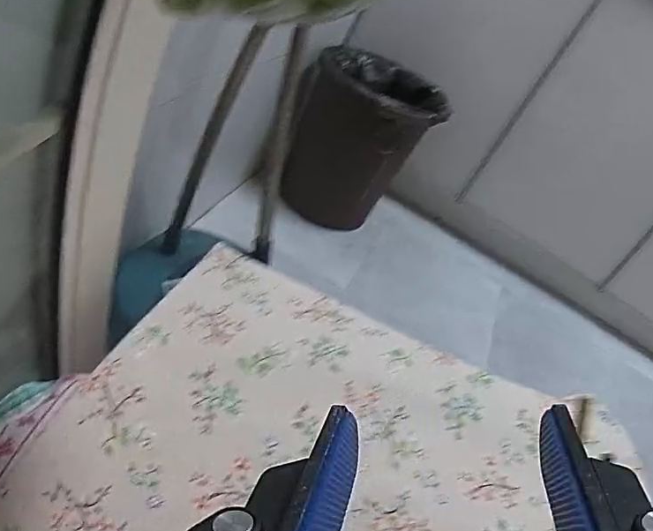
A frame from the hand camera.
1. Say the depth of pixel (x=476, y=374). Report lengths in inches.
approx. 19.8 in
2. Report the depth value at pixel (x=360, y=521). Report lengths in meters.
approx. 0.359 m
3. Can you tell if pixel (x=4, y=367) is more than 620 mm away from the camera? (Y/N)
N
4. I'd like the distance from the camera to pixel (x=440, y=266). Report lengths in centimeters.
approx. 115.4 cm
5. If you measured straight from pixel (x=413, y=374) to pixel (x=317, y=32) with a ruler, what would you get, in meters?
approx. 0.696 m
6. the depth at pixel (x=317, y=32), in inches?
approx. 36.6 in
